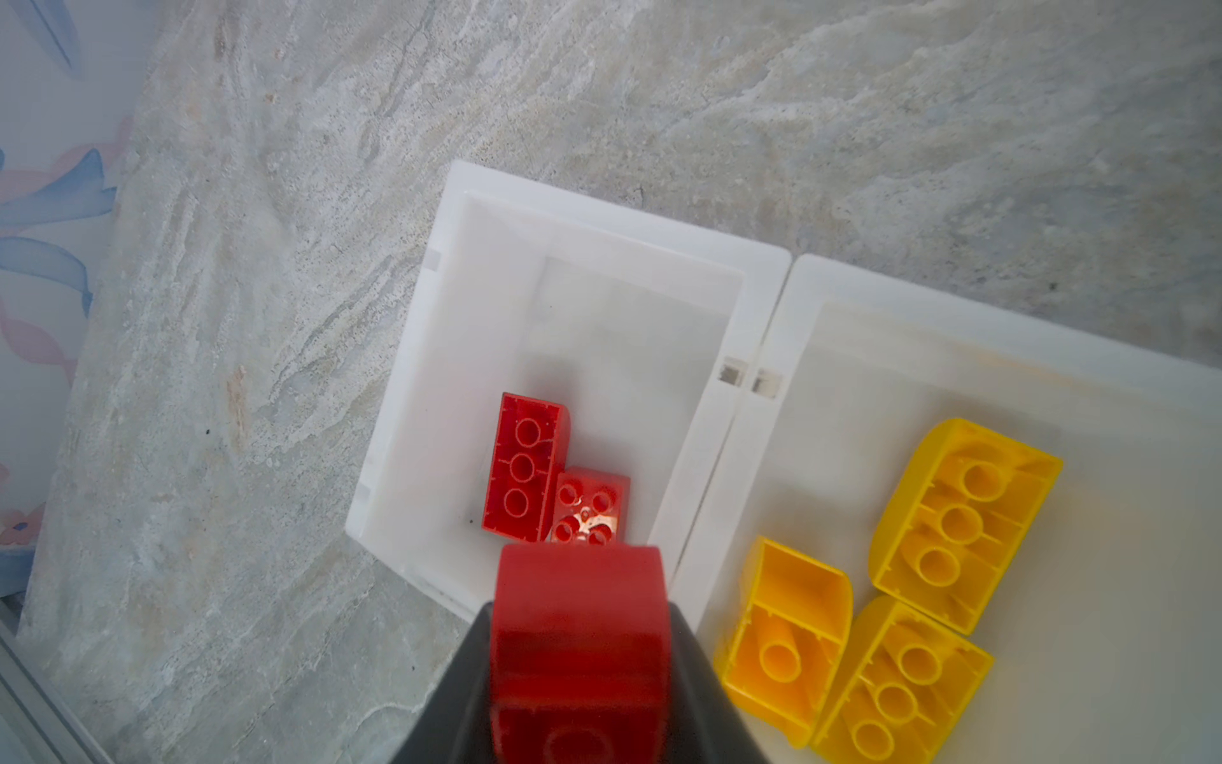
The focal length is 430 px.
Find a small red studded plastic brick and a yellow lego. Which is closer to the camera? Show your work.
Small red studded plastic brick: pixel (592, 495), depth ≈ 19.8 cm
Yellow lego: pixel (974, 486), depth ≈ 15.1 cm
Depths: 15.1 < 19.8
Answer: yellow lego
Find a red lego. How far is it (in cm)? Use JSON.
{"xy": [532, 428], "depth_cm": 20.8}
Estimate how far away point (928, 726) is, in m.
0.151
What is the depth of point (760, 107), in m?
0.195
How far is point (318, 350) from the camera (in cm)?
28.1
